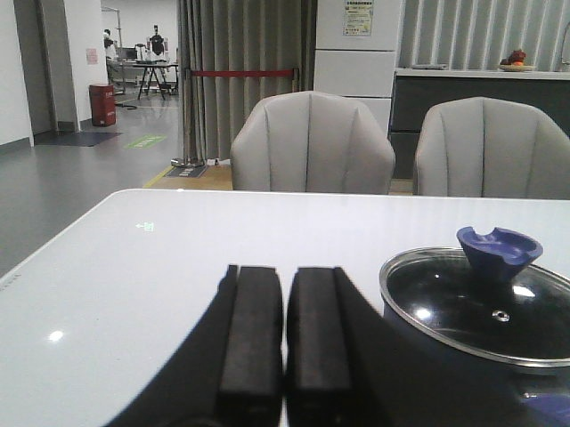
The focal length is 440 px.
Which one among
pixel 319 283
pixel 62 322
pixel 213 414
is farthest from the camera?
pixel 62 322

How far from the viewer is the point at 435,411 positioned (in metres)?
0.065

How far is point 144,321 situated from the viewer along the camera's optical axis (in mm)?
465

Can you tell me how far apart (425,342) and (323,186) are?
109.4 cm

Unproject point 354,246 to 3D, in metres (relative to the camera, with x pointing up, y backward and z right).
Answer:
(-0.080, -0.659, 0.104)

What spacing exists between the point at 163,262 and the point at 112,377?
0.220m

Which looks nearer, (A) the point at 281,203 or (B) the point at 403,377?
(B) the point at 403,377

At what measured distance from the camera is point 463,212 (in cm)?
81.2

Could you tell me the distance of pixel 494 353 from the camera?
0.935 ft

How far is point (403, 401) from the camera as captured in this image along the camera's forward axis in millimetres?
66

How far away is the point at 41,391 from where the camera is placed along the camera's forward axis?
14.43 inches

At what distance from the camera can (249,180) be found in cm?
131.5

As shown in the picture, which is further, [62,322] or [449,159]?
[449,159]

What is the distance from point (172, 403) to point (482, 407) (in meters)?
0.047

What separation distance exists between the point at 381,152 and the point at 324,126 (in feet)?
0.685

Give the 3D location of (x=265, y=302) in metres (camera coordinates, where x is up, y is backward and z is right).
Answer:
(-0.024, -0.095, -0.004)

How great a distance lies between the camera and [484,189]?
53.51 inches
